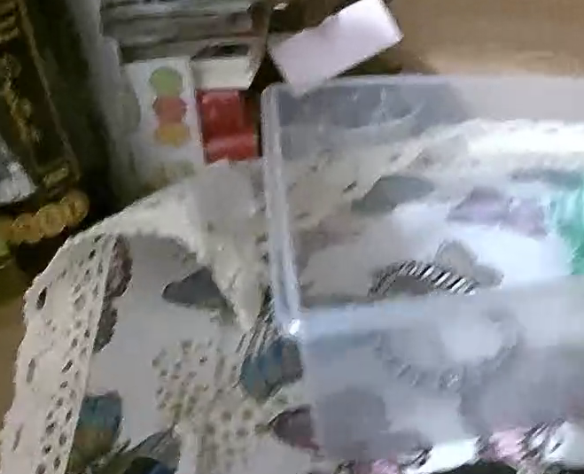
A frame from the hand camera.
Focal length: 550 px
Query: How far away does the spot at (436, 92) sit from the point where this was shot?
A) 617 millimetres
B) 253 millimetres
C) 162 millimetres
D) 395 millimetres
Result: B)
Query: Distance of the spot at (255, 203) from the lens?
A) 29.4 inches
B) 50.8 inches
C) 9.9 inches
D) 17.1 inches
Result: C)
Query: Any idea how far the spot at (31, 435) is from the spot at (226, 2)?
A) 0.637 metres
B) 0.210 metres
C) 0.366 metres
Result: B)
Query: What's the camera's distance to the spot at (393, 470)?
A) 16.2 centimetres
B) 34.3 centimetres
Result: A)
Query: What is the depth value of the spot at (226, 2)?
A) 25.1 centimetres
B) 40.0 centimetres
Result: A)
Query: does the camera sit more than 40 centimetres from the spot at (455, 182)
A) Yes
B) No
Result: B)
